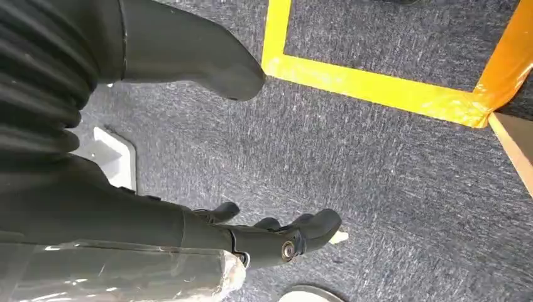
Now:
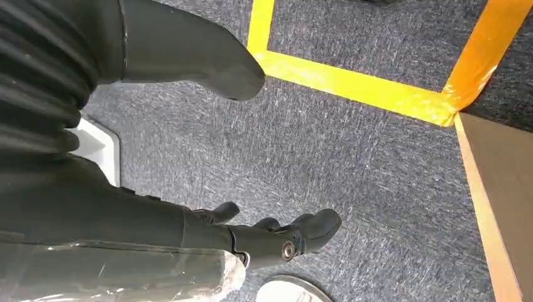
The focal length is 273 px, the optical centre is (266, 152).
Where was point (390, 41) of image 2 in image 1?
[414, 40]
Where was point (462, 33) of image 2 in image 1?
[496, 27]
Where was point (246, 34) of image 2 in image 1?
[261, 39]
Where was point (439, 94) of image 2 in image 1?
[470, 93]
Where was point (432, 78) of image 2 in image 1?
[461, 77]
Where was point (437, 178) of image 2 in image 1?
[470, 183]
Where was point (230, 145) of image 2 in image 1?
[247, 152]
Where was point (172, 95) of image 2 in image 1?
[187, 104]
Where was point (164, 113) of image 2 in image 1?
[179, 121]
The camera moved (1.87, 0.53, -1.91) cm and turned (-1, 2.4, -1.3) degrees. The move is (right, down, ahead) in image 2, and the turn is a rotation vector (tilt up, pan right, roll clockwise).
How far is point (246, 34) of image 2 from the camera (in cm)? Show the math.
Match in image 1: (261, 39)
Lens distortion: small
With the camera's turn undone = (261, 39) rotated by (1, -2.4, 1.3) degrees = (252, 33)
Shift in x = 252 - 246 = 6 px, too small to triangulate
Depth: about 69.8 cm
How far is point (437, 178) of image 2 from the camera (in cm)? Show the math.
Match in image 1: (470, 183)
Lens distortion: small
With the camera's turn undone = (470, 183) rotated by (1, -2.4, 1.3) degrees = (452, 182)
Shift in x = 452 - 437 = 15 px
Pixels from centre = 452 - 266 = 186 px
Depth = (focal length * move right - pixels from centre * move ahead) / shift = (273 * 1.87 - 186 * (-1.91)) / 15 = (510.51 - (-355.26)) / 15 = 865.77 / 15 = 57.7 cm
